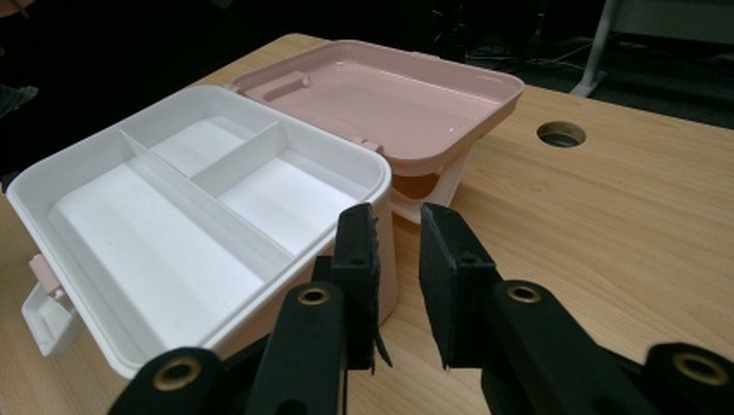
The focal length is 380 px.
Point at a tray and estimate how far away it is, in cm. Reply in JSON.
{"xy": [364, 159], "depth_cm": 22.1}
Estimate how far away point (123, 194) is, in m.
0.263
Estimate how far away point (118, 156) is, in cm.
28.6
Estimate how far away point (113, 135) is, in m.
0.281
